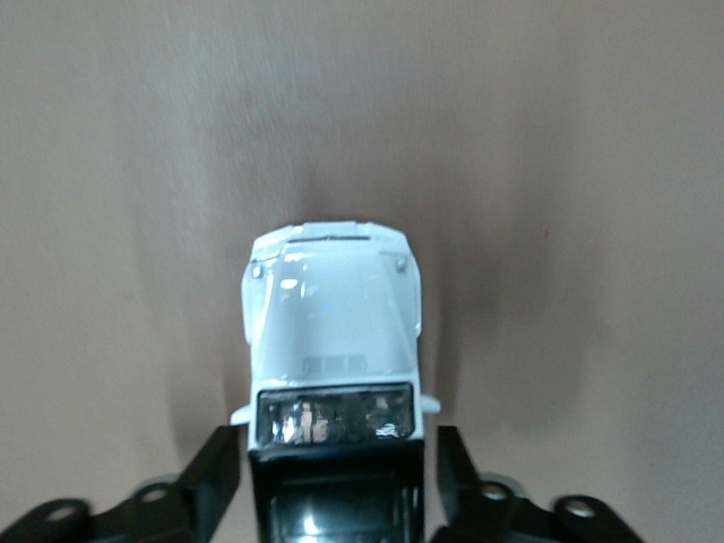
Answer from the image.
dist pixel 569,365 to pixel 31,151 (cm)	19.4
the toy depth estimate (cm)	12.5
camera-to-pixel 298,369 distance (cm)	12.2
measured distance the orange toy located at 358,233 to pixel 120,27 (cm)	No orange toy in this image
